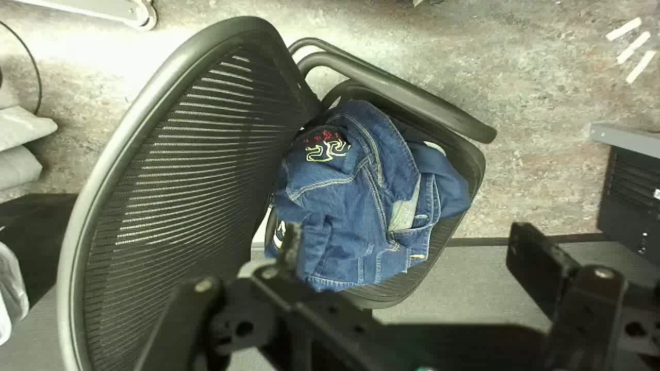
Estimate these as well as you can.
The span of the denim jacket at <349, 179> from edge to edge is 31 cm.
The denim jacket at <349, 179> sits 67 cm from the camera.
